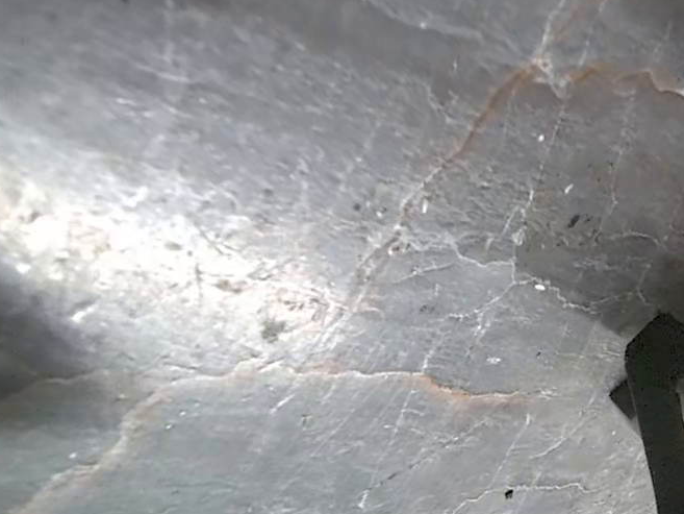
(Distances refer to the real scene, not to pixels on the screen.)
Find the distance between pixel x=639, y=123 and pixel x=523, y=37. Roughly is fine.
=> About 36 mm.
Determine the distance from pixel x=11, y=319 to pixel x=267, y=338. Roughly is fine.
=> It comes to 34 mm.
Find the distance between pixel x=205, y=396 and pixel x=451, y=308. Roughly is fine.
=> About 45 mm.
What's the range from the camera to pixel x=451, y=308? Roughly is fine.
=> About 133 mm.
